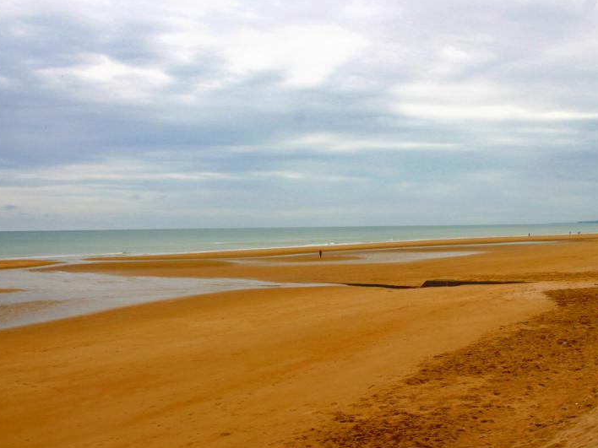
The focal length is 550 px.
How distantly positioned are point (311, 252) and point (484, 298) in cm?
4098

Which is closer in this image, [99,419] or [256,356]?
[99,419]

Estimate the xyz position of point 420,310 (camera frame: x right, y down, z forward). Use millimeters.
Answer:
(3456, 2460, 15509)

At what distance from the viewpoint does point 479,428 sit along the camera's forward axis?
7.10m

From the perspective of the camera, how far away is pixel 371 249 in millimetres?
61816

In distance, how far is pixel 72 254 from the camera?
2682 inches

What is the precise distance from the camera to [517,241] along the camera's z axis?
71.2 metres

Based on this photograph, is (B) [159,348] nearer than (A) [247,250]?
Yes

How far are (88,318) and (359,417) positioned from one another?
45.6 ft

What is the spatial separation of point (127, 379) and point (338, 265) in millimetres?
28881

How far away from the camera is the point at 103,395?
996 centimetres

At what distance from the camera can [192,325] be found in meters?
16.6

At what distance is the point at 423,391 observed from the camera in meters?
8.67

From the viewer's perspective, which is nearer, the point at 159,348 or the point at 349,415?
the point at 349,415

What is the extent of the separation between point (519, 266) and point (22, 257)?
5102 cm

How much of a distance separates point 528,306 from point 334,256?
3566 cm

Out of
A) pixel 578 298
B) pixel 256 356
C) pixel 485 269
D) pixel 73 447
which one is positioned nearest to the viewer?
pixel 73 447

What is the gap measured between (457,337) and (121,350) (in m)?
7.80

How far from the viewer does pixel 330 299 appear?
2047cm

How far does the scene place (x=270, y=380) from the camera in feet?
33.0

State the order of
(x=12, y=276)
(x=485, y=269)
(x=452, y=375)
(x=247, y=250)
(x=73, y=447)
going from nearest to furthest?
(x=73, y=447), (x=452, y=375), (x=485, y=269), (x=12, y=276), (x=247, y=250)

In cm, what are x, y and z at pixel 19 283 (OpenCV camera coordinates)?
(-1602, 341, 3366)

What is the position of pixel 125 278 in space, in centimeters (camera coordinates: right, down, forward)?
(-1035, 331, 3452)
